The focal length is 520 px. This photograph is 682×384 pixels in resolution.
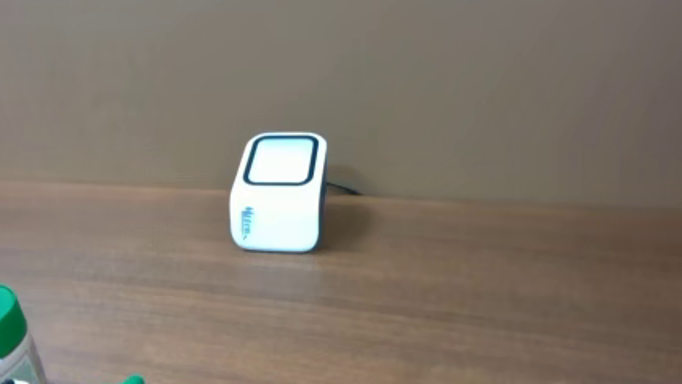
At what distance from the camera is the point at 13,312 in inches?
11.38

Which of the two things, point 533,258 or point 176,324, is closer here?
point 176,324

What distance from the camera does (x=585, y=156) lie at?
594mm

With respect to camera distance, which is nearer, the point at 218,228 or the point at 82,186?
the point at 218,228

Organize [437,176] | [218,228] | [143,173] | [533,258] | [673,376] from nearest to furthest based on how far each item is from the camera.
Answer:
[673,376]
[533,258]
[218,228]
[437,176]
[143,173]

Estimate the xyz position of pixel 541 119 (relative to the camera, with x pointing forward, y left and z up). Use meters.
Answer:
(0.585, -0.209, 0.076)

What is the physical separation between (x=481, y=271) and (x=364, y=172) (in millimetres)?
206

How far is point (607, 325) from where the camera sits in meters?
0.414

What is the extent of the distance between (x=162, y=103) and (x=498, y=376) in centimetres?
49.6

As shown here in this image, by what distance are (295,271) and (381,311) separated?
9.8cm

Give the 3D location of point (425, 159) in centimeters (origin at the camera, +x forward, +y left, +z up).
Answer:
(62.2, -9.4, 3.7)

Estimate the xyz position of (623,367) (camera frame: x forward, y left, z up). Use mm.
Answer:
(372, -190, -120)

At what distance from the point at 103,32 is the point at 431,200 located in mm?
447

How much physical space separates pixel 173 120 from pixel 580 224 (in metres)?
0.483

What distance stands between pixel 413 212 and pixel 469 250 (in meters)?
0.099

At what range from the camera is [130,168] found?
2.260ft

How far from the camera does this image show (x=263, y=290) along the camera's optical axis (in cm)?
45.7

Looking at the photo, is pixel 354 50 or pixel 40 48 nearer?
pixel 354 50

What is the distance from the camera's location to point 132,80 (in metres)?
0.636

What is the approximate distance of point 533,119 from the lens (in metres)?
0.586

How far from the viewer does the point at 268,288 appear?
460 mm

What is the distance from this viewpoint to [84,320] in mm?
411

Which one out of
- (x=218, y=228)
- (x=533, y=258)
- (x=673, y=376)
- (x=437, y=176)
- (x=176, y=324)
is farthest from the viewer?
(x=437, y=176)
